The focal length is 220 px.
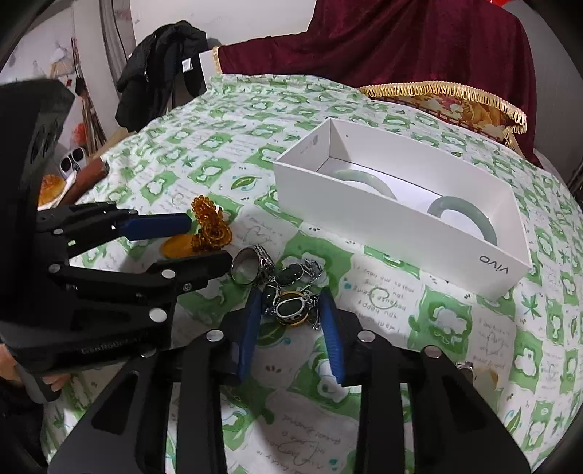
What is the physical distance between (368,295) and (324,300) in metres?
0.04

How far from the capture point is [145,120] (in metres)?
0.78

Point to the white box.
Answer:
[412,233]

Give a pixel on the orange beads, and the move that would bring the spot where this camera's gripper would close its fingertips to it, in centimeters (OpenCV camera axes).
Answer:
(211, 226), offset (-5.6, -4.5, 2.1)

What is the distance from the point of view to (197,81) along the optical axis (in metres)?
0.78

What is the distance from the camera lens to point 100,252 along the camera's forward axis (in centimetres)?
15.5

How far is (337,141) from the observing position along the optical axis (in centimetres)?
20.2

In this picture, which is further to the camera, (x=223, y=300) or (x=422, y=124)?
(x=422, y=124)

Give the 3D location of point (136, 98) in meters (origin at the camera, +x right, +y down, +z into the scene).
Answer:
(-0.668, -0.607, 0.657)

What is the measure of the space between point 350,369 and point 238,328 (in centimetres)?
4.5

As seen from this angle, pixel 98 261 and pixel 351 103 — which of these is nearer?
pixel 98 261

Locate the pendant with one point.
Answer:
(290, 310)

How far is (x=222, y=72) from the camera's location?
1.456ft

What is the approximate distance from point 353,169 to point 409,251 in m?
0.11

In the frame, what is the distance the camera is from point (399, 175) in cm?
18.9

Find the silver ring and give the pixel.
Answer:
(250, 264)

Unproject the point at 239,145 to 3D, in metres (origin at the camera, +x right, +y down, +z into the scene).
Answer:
(-0.059, -0.110, 0.244)

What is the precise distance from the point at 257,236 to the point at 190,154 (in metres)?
0.17

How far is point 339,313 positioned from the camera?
0.303ft

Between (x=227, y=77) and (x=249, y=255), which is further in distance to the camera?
(x=227, y=77)

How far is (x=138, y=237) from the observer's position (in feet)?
0.45
